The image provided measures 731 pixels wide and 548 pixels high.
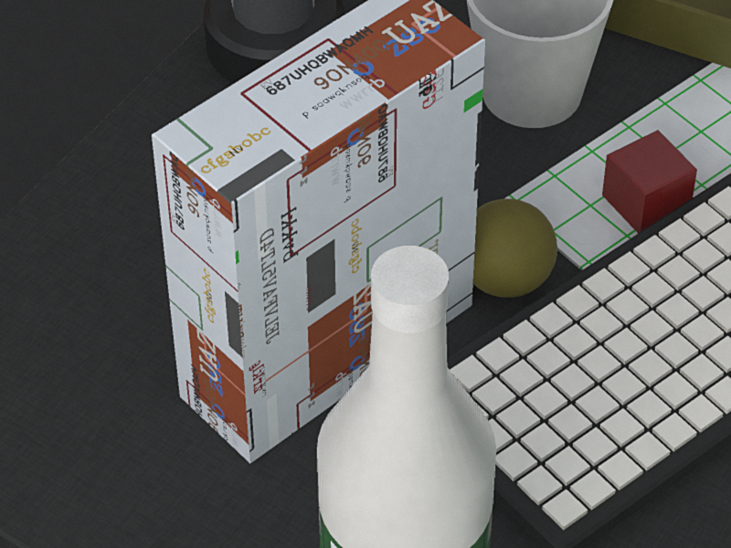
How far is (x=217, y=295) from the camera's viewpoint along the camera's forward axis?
111.2 cm

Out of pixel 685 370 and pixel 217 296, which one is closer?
pixel 217 296

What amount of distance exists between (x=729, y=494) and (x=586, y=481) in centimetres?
7.8

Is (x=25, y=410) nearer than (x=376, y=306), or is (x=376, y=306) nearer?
(x=376, y=306)

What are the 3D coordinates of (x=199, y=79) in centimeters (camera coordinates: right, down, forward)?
(-9.9, -11.7, 137.8)

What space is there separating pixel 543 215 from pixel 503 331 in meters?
0.068

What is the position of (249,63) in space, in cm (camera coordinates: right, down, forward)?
(-6.8, -12.3, 135.0)

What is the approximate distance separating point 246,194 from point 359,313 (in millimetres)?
158

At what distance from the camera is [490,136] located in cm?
134.7

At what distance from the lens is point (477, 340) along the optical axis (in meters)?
1.230

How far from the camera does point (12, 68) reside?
7.353ft

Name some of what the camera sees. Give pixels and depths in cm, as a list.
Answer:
- cube (648, 180): 127.4 cm
- box (315, 210): 109.5 cm

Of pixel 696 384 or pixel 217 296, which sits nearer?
pixel 217 296

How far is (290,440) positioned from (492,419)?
107 mm

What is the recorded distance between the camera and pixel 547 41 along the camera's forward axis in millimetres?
1280

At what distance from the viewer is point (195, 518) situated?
46.36 inches

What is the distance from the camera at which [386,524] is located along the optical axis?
0.956m

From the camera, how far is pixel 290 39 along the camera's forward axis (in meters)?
1.350
